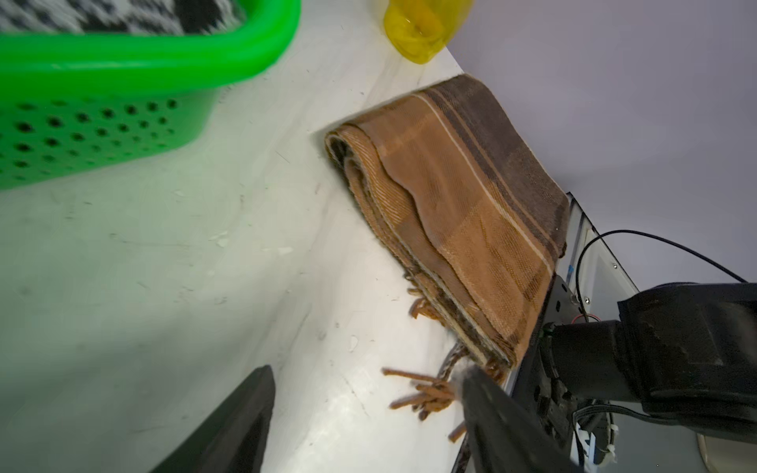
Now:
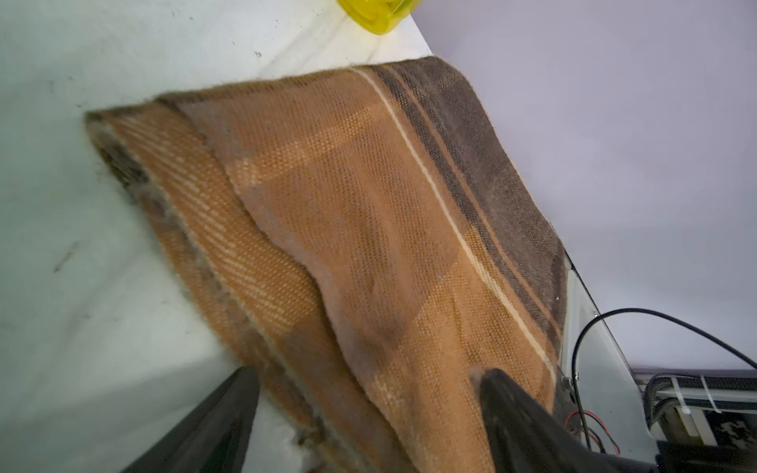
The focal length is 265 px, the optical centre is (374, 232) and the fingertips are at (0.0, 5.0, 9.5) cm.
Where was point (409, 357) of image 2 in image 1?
[457, 242]
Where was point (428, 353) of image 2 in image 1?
[467, 243]
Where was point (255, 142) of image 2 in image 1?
[384, 137]
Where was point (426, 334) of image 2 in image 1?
[465, 234]
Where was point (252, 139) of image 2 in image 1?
[383, 136]
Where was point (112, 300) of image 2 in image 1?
[332, 206]
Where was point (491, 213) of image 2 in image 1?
[506, 175]
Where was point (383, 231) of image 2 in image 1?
[438, 180]
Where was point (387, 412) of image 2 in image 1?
[447, 258]
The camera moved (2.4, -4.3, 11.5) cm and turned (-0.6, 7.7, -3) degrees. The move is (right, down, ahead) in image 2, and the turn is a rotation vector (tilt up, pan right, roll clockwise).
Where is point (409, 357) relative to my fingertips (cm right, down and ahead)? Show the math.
Match in image 1: (457, 242)
Lens distortion: small
Corrected for the turn = (457, 242) rotated by (0.6, -7.7, 3) degrees = (419, 242)
Disparity in y = 242 - 357 = -115 px
Pixels from centre = 242 - 232 = 10 px
Depth = (focal length · move down - pixels from centre · move ahead) / disparity = (265 · (-4.3) - 10 · 11.5) / (-115) = (-1139.5 - 115) / (-115) = -1254.5 / (-115) = 10.9 cm
Right of the camera ≈ 1.4 cm
Down from the camera ≈ 4.9 cm
Offset = (right, down, depth) - fingertips = (1.4, 4.9, 10.9) - (0.0, 5.0, 9.5) = (1.4, -0.1, 1.4) cm
Between the fingers? maybe
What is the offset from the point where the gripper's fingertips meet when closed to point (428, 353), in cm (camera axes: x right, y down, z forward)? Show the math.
Match in image 1: (467, 243)
Lens distortion: small
Corrected for the turn = (467, 243) rotated by (0.6, -7.7, 3) degrees = (428, 244)
Disparity in y = 244 - 353 = -109 px
Pixels from centre = 244 - 232 = 12 px
Depth = (focal length · move down - pixels from centre · move ahead) / disparity = (265 · (-4.3) - 12 · 11.5) / (-109) = (-1139.5 - 138) / (-109) = -1277.5 / (-109) = 11.7 cm
Right of the camera ≈ 2.4 cm
Down from the camera ≈ 5.0 cm
Offset = (right, down, depth) - fingertips = (2.4, 5.0, 11.7) - (0.0, 5.0, 9.5) = (2.4, 0.0, 2.2) cm
Between the fingers? no
